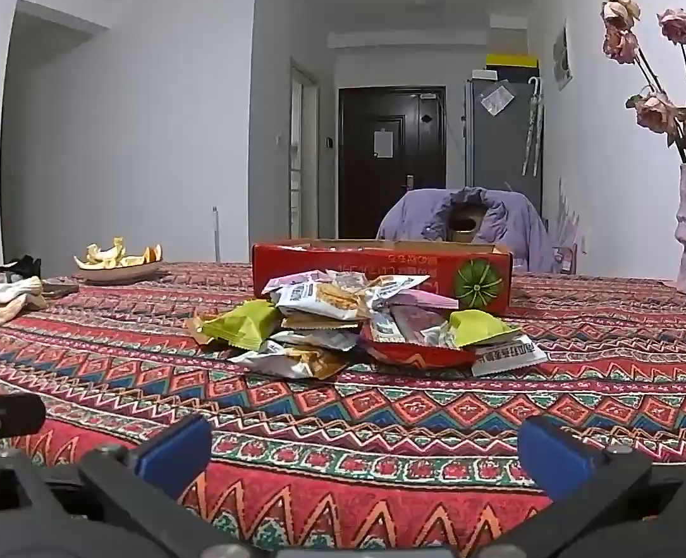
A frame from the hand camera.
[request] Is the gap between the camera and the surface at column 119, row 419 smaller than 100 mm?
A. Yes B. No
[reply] B
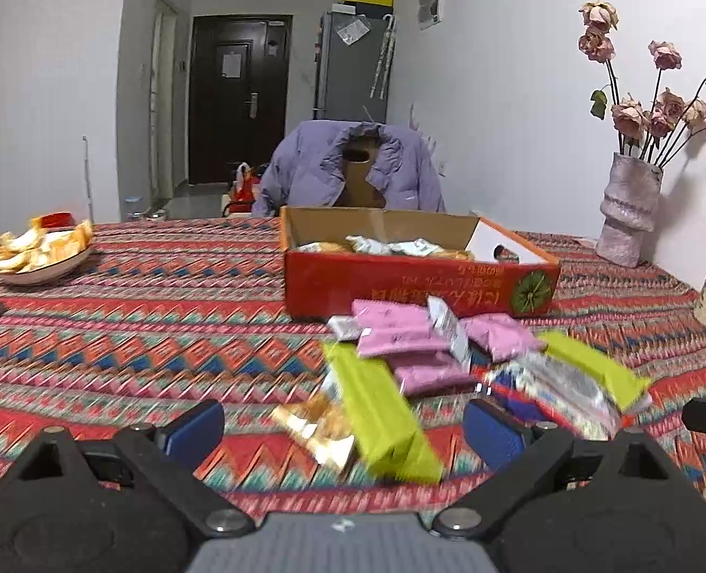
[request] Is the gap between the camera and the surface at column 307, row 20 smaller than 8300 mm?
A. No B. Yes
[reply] B
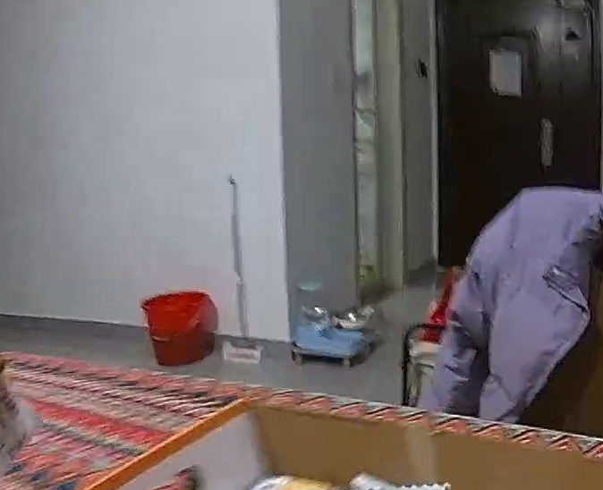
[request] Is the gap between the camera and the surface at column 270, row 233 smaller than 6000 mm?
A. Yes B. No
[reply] A
